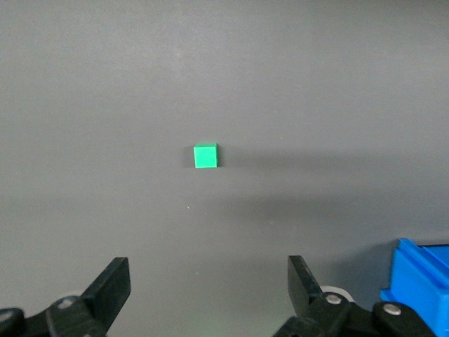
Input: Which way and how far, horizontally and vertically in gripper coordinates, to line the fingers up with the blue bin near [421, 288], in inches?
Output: right: 13.0 in / down: 6.0 in
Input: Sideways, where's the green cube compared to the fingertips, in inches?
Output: left: 1.0 in
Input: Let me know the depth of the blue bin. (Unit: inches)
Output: 17.4 in
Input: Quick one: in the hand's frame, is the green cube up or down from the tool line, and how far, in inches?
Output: up: 2.4 in
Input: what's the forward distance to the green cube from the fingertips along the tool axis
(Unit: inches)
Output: 11.7 in
